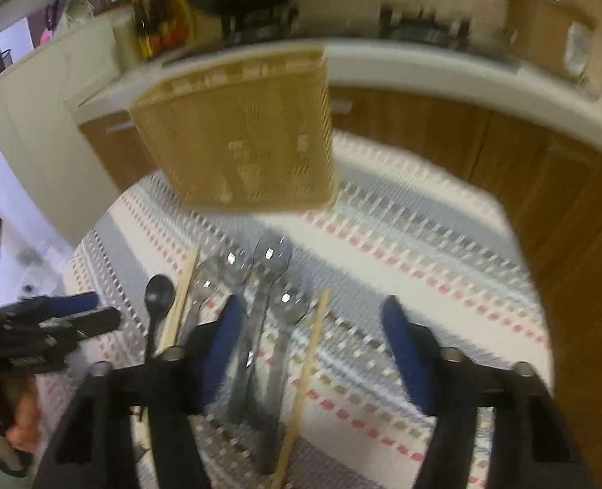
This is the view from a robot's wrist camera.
**What depth does the camera see the black spoon at (160, 295) at, in centimeters? Format: JSON**
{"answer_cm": 21.5}

**Find the distance between the single chopstick at (304, 371) and the basket at (246, 136). (Unit: centimeters) Format: JSON**
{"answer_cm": 18.9}

**Let me know the depth of the point at (440, 45). (Unit: centimeters) Format: JSON**
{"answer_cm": 33.6}

**How far is the point at (360, 21) from where the picture was taken, in centimeters? Format: JSON**
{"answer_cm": 52.8}

**Depth reading at the single chopstick at (304, 371), in centimeters? Format: JSON**
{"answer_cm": 18.0}

**Which of the two, the basket at (246, 136) or the point at (456, 43), is further from the camera? Format: JSON**
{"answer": "point at (456, 43)"}

**How far away from the viewer does the point at (453, 236) sit, in centimeters? Format: JSON**
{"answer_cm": 22.4}

